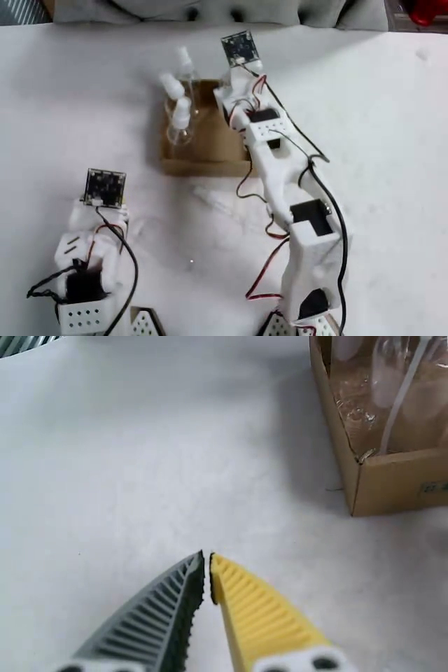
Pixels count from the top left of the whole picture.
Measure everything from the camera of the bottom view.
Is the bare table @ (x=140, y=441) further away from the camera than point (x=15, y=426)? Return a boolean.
false
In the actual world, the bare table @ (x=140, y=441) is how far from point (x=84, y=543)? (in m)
approx 0.091 m
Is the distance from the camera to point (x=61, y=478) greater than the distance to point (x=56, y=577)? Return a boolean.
true
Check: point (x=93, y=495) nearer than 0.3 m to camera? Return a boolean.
true
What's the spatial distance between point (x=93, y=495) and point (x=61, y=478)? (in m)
The distance is about 0.041 m.
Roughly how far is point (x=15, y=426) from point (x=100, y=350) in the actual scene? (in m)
Straight line: 0.117 m.
